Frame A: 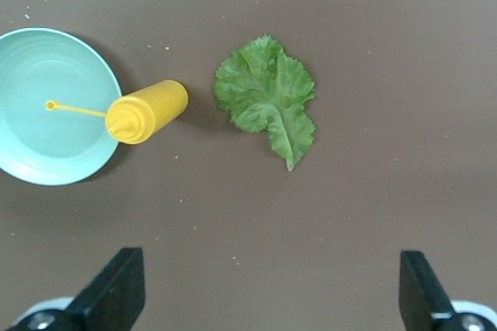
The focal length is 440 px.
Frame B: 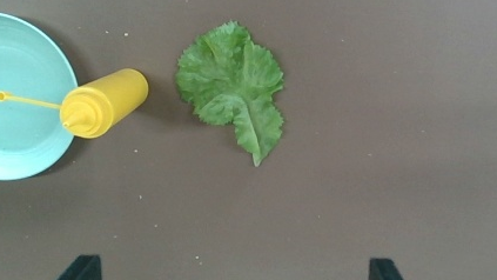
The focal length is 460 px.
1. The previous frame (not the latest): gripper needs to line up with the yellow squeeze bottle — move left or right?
left
